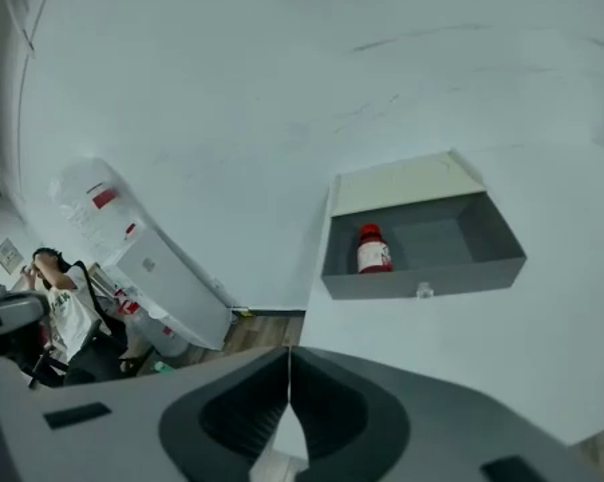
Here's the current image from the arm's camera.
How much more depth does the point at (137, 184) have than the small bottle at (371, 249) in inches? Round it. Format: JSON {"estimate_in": 18}
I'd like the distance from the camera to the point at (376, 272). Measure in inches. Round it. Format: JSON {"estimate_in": 9}
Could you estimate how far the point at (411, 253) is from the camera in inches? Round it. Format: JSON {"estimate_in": 11}
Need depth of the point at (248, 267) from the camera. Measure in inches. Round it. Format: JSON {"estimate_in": 36}
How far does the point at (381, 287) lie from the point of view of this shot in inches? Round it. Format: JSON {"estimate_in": 9}
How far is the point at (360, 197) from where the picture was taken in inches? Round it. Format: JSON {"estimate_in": 13}
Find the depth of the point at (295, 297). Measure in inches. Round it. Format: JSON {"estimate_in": 40}
